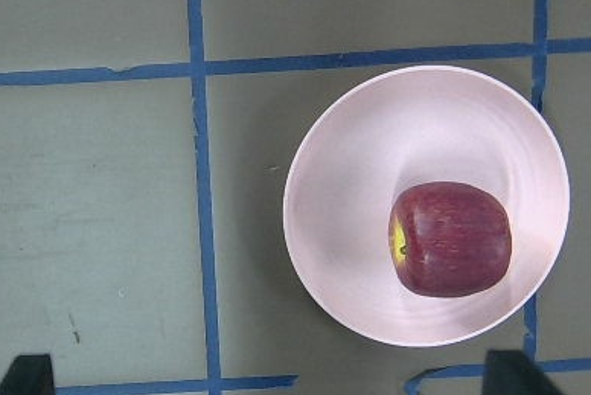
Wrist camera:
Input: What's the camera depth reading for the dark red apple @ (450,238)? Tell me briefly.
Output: Roughly 44.1 cm from the viewpoint.
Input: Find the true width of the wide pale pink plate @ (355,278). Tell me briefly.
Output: Around 19.7 cm, I'd say.
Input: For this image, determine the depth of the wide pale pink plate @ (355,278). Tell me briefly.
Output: Close to 51.7 cm.
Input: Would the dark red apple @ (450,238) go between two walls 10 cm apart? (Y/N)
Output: Y
